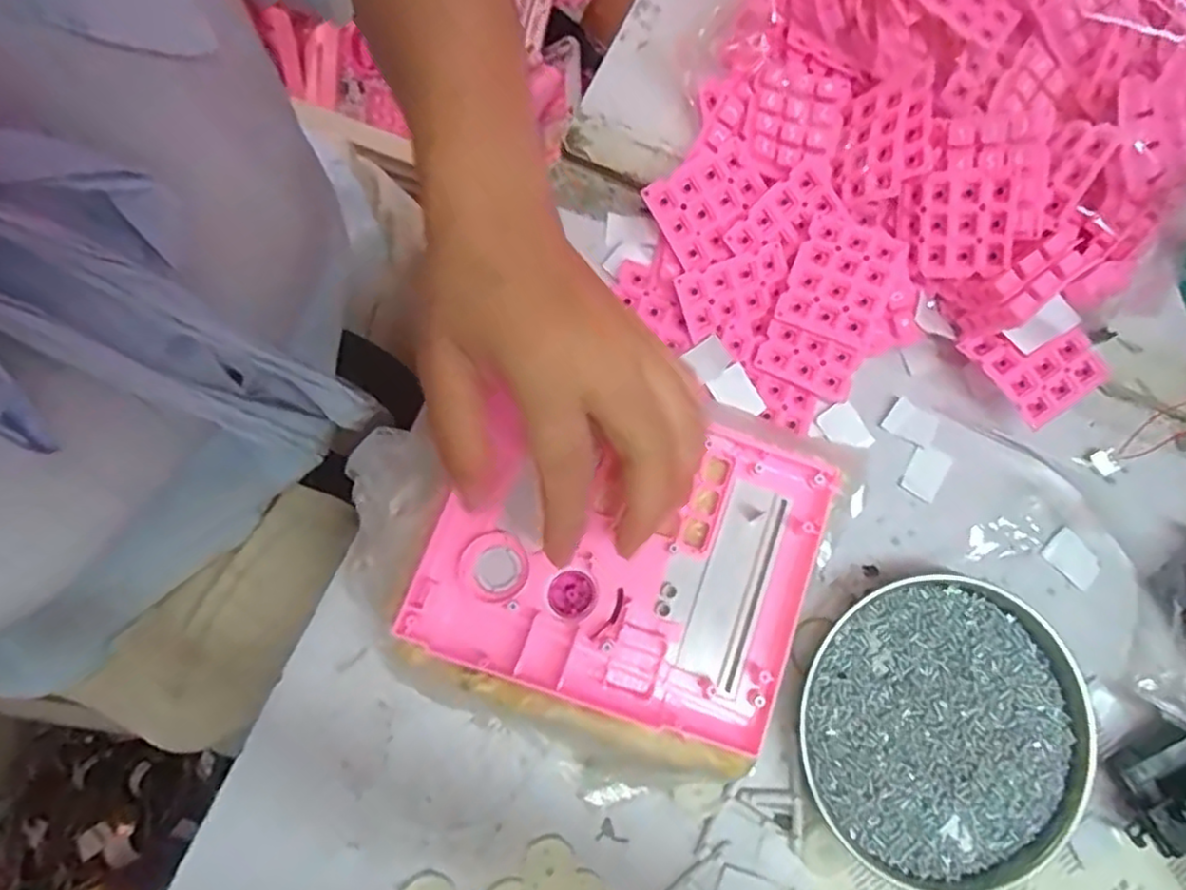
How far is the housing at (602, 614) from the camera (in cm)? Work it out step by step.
Edges: (442, 503), (797, 625)
True size ≈ 17.1 cm
Size in pixels = √((797 − 442)² + (625 − 503)²) = 375 px
Focal length ≈ 680 px
Distance = focal length × true size ÷ size in pixels = 680 × 17.1 ÷ 375 = 31.0 cm
